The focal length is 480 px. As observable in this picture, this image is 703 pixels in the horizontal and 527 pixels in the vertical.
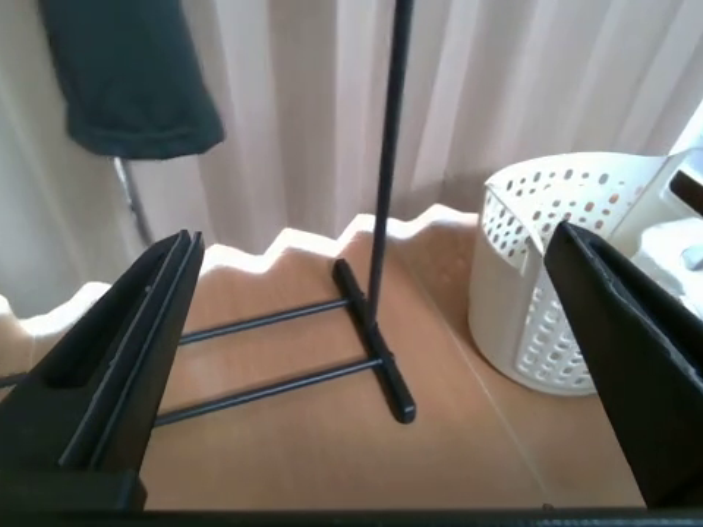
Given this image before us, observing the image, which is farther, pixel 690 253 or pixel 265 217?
pixel 265 217

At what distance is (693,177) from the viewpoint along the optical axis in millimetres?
1313

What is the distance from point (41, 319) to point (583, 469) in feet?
3.604

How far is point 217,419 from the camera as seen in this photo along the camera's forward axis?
86.7cm

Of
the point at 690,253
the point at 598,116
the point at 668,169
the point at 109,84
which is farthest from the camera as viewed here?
the point at 598,116

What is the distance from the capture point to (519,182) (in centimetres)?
94.5

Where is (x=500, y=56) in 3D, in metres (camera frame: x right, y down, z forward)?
(0.303, -0.425, 0.984)

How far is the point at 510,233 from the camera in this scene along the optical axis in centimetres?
100.9

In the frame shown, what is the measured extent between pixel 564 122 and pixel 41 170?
1.126 metres

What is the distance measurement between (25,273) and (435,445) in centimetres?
84.6

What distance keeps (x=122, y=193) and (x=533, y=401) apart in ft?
2.869

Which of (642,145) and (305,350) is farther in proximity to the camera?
(642,145)

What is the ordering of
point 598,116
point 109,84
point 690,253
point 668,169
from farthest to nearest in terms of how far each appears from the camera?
point 598,116
point 668,169
point 690,253
point 109,84

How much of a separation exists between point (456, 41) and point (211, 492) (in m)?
0.922

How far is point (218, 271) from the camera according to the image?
1126mm

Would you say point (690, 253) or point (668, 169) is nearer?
point (690, 253)

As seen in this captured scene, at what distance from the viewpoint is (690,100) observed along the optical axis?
1.217 metres

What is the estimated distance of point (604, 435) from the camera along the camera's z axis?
2.872ft

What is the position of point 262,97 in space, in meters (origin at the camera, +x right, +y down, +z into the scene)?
(-0.168, -0.314, 0.895)

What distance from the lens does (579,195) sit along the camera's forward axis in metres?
1.002

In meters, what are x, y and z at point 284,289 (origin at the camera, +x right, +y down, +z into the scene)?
(-0.155, 0.058, 1.098)

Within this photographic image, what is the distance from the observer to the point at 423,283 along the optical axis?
3.708ft

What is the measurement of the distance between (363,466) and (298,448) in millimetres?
118
